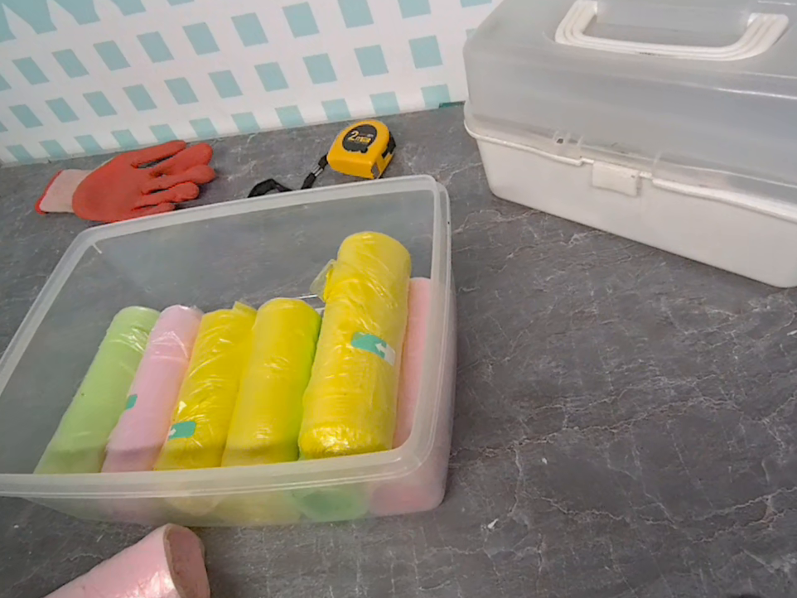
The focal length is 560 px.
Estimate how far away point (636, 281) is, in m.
0.405
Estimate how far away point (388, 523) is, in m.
0.346
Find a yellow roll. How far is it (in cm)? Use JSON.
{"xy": [348, 402], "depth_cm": 28.8}
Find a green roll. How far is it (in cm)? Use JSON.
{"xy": [77, 446], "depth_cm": 37.4}
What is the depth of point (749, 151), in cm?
31.8
